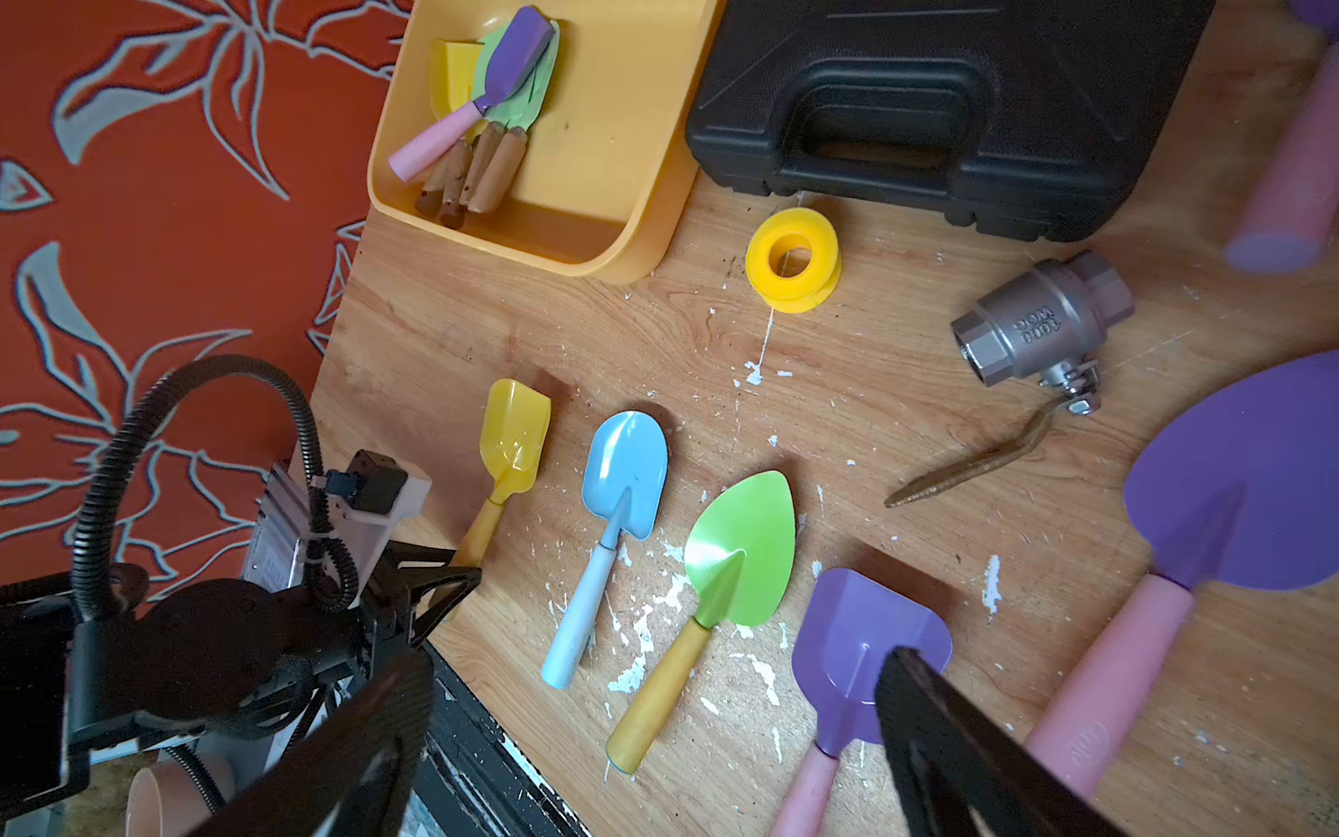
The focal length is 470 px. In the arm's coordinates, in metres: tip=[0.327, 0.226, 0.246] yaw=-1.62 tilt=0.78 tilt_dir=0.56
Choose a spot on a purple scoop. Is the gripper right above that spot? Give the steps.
Purple scoop: pixel (840, 631)
Where the gripper would land: (839, 550)
Offset right in the picture ≈ 0.000 m
Offset up in the picture ≈ -0.042 m
Picture right, in the arm's axes = (cos(yaw), sin(yaw)) = (cos(-1.62), sin(-1.62)) = (-0.049, -0.999)
Picture up, in the arm's axes = (-sin(yaw), cos(yaw)) = (0.999, -0.049)
Move = offset right × picture right + offset up × picture up = 0.000 × (-0.049, -0.999) + (-0.042) × (0.999, -0.049) = (-0.042, 0.002) m
New position = tip + move = (0.327, 0.226) + (-0.042, 0.002) = (0.285, 0.228) m
Distance to move = √((-0.042)² + 0.002²) = 0.042 m
Lined up (within 0.02 m)? 0.042 ≥ 0.02, so no
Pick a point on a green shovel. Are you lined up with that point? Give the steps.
Green shovel: pixel (739, 552)
Where the gripper would land: (839, 550)
Offset right in the picture ≈ -0.064 m
Offset up in the picture ≈ -0.004 m
Picture right, in the arm's axes = (cos(yaw), sin(yaw)) = (cos(-1.62), sin(-1.62)) = (-0.049, -0.999)
Picture up, in the arm's axes = (-sin(yaw), cos(yaw)) = (0.999, -0.049)
Move = offset right × picture right + offset up × picture up = -0.064 × (-0.049, -0.999) + (-0.004) × (0.999, -0.049) = (-0.001, 0.064) m
New position = tip + move = (0.327, 0.226) + (-0.001, 0.064) = (0.326, 0.290) m
Distance to move = √((-0.001)² + 0.064²) = 0.064 m
Lined up (within 0.02 m)? 0.064 ≥ 0.02, so no
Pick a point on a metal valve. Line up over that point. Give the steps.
Metal valve: pixel (1035, 326)
Where the gripper would land: (839, 550)
Offset right in the picture ≈ 0.100 m
Offset up in the picture ≈ 0.107 m
Picture right, in the arm's axes = (cos(yaw), sin(yaw)) = (cos(-1.62), sin(-1.62)) = (-0.049, -0.999)
Picture up, in the arm's axes = (-sin(yaw), cos(yaw)) = (0.999, -0.049)
Move = offset right × picture right + offset up × picture up = 0.100 × (-0.049, -0.999) + 0.107 × (0.999, -0.049) = (0.102, -0.105) m
New position = tip + move = (0.327, 0.226) + (0.102, -0.105) = (0.429, 0.121) m
Distance to move = √(0.102² + (-0.105)²) = 0.146 m
Lined up already (within 0.02 m)? 0.146 ≥ 0.02, so no
